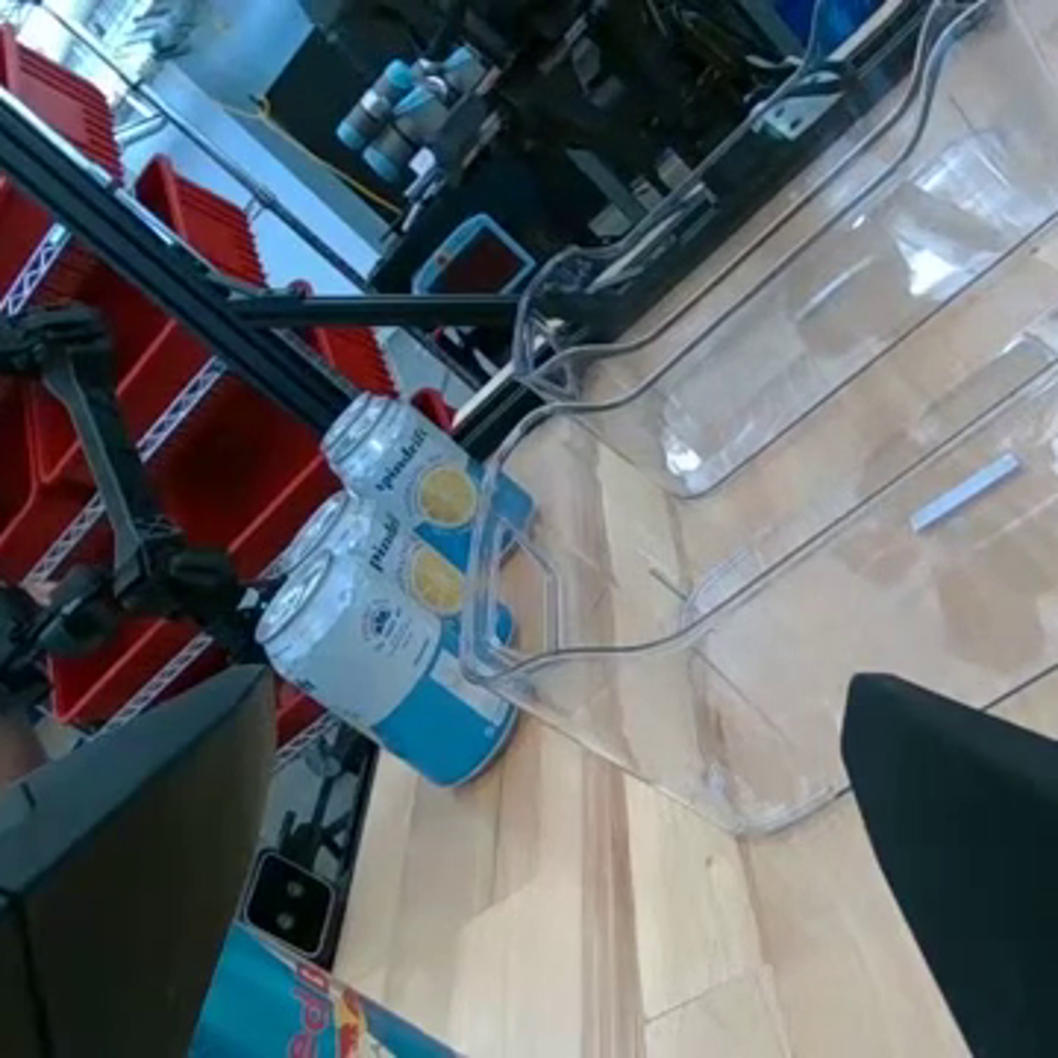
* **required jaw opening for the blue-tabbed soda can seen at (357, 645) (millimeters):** 62
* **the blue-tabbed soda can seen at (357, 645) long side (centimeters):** 12.8
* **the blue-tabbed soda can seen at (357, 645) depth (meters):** 0.426
